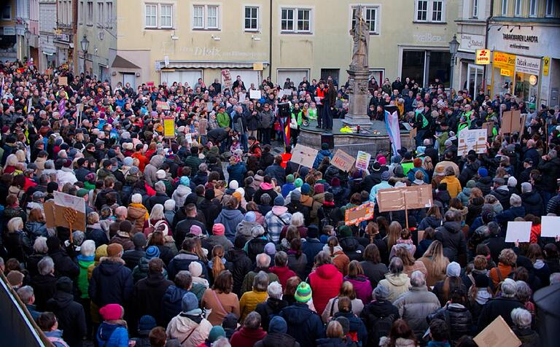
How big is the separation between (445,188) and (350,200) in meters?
2.02

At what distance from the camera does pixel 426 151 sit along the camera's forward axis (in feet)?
58.8

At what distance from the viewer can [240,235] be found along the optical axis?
32.6ft

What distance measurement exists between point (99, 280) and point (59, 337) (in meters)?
1.80

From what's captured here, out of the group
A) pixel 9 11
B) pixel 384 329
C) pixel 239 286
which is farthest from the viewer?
pixel 9 11

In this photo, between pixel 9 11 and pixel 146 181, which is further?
pixel 9 11

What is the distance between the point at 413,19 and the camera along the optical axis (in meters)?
42.5

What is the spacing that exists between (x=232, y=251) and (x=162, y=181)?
13.7 feet

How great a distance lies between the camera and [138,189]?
44.0 ft

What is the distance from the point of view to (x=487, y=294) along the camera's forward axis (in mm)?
8609

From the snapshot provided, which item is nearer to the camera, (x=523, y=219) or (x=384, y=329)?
(x=384, y=329)

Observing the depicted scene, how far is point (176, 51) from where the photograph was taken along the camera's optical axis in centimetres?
3894

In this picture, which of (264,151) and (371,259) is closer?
(371,259)

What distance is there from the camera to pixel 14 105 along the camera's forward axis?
1000 inches

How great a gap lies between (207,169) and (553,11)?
19.6m

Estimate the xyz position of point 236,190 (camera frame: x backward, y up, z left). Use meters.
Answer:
(-13.16, -0.28, 0.71)

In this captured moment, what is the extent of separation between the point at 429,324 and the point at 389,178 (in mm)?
6007

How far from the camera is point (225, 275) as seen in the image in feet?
27.6

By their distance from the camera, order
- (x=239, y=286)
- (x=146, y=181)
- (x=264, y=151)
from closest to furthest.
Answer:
(x=239, y=286), (x=146, y=181), (x=264, y=151)

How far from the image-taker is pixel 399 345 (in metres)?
6.97

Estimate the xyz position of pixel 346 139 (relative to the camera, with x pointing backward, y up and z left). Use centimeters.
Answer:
(-2375, 100, -197)

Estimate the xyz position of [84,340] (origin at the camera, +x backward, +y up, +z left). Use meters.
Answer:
(-9.57, -1.99, 2.33)

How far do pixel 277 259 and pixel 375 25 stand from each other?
34.6 metres
